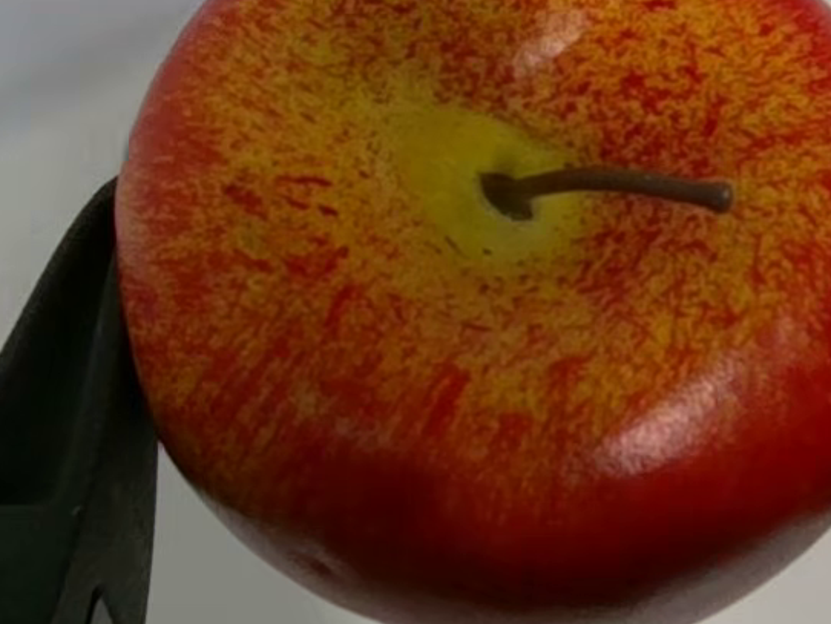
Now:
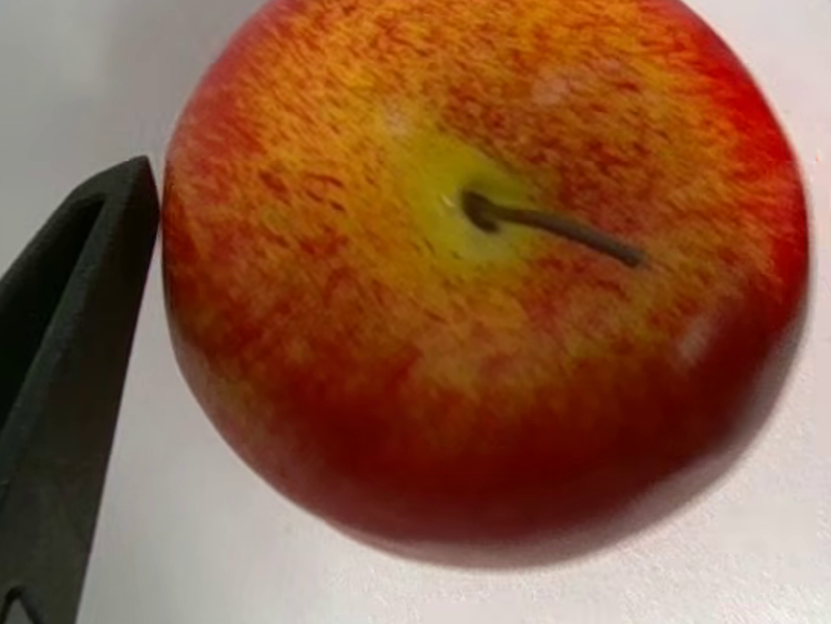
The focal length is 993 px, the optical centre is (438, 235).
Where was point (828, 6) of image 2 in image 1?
hidden
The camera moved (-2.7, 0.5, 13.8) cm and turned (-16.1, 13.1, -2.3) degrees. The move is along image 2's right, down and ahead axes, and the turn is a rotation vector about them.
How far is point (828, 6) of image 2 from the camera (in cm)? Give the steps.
In image 1: hidden, so can't triangulate
Depth by eye ≈ 18.9 cm
